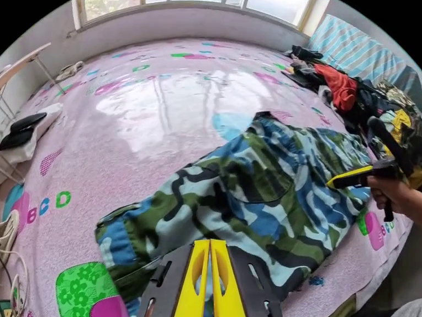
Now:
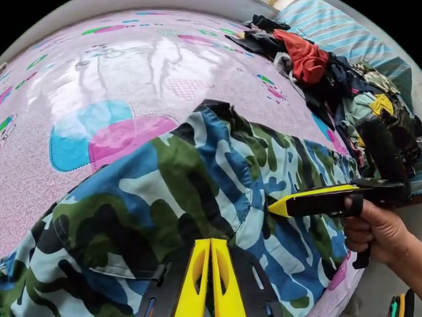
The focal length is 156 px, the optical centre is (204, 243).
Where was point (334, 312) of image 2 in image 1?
[381, 270]
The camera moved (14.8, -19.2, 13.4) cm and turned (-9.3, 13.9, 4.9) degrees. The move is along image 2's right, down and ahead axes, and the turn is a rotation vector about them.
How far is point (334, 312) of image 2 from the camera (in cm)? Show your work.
Match in image 1: (381, 270)
Lens distortion: too large to triangulate
Estimated depth: about 29.2 cm
